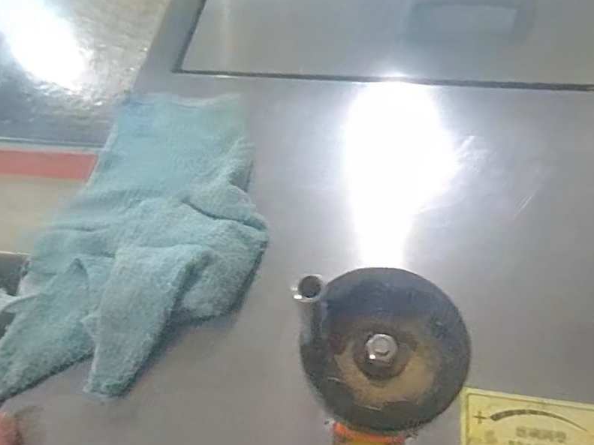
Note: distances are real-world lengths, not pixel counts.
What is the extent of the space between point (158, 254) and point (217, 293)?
59mm

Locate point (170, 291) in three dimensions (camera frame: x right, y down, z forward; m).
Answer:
(-0.099, 0.055, 0.368)

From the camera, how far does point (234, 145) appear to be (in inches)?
18.26

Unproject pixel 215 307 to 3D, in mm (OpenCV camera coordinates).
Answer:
(-64, 68, 371)

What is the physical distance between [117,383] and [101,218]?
155 mm

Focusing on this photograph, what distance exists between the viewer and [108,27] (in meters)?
0.995

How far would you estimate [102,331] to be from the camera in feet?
1.193

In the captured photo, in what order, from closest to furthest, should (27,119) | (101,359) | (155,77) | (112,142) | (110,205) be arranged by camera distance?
(101,359) < (110,205) < (112,142) < (155,77) < (27,119)

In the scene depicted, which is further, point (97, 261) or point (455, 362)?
point (97, 261)

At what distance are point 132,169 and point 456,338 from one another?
35.2 centimetres

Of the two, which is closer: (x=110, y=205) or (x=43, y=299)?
(x=43, y=299)

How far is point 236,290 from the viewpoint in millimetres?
385

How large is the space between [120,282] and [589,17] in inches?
30.67

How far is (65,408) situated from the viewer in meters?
0.354

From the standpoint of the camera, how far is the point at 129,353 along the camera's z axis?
0.359 metres

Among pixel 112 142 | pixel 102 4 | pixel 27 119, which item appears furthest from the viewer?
pixel 102 4

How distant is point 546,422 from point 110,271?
1.151 feet

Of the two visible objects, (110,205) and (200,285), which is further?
(110,205)

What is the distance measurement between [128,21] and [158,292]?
84.5cm

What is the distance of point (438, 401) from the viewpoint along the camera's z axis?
0.258m

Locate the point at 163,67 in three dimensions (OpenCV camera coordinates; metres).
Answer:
(-0.156, -0.179, 0.570)

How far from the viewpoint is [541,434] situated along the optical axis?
32.6cm

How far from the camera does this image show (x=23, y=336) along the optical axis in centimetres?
37.3
